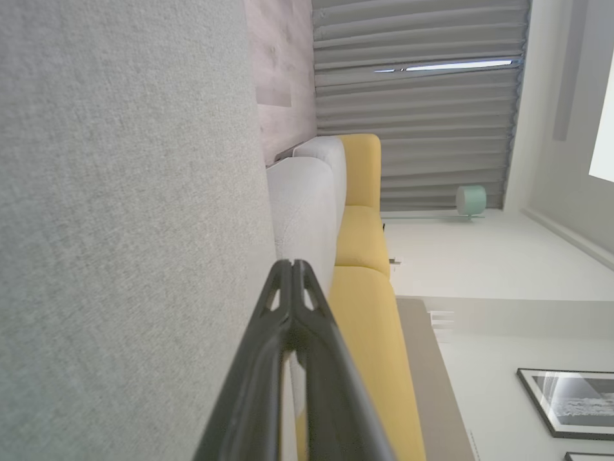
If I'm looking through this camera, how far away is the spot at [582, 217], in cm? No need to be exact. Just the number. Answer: 269
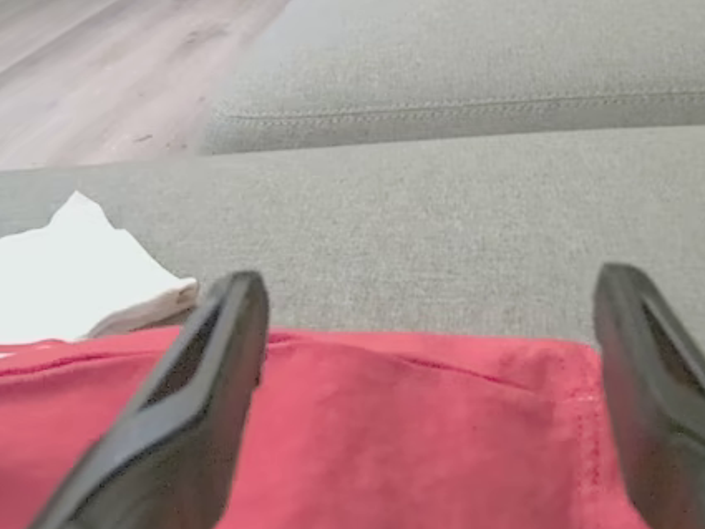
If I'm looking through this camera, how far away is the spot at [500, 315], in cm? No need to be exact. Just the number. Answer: 28
